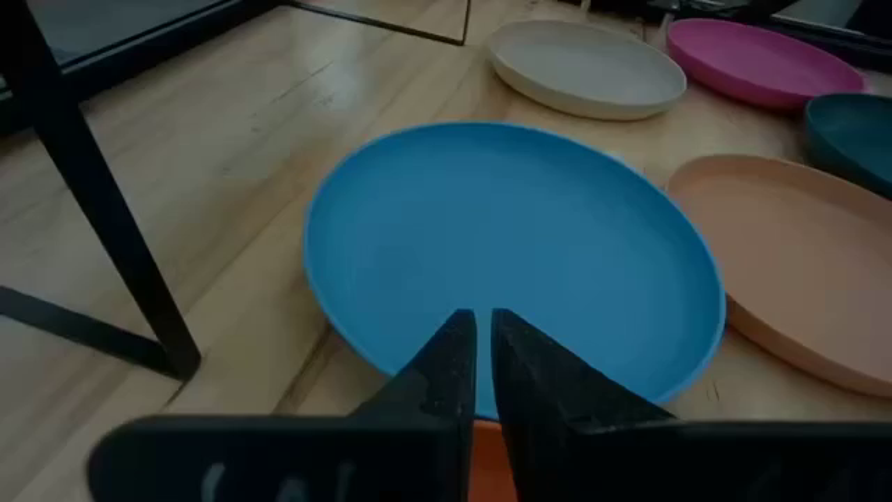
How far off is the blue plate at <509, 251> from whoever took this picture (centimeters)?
25.4

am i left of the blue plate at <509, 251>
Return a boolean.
true

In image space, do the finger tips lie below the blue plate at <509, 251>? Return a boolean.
true

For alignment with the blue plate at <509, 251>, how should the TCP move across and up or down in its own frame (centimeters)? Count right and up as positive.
[2.3, -2.9]

